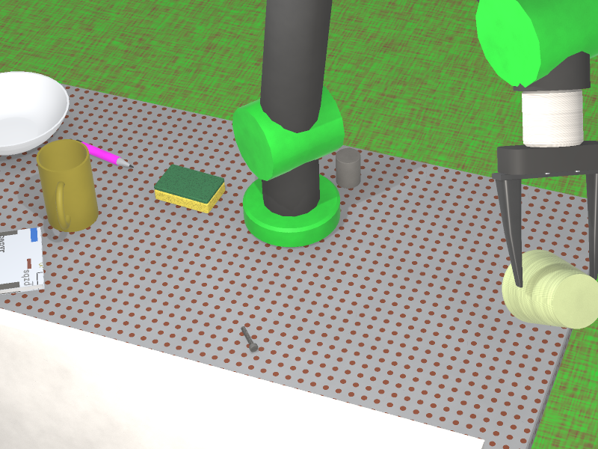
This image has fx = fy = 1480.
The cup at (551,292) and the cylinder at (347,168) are 65 cm apart.
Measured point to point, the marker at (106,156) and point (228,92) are 125 cm apart.
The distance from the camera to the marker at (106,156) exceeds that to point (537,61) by 72 cm.
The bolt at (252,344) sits 190 cm from the camera.
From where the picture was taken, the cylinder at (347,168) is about 211 cm away.
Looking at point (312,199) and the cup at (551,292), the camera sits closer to the cup at (551,292).
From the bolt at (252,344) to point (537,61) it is 61 cm.
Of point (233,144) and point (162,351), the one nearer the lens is point (162,351).
